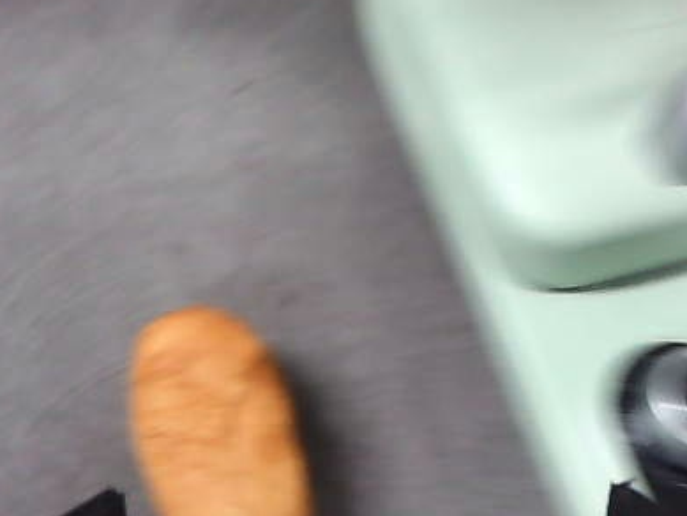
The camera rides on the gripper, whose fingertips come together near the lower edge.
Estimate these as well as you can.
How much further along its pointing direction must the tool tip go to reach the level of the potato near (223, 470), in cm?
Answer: approx. 11.0cm
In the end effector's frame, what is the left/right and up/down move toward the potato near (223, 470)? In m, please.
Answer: 0.045m to the left, 0.061m down
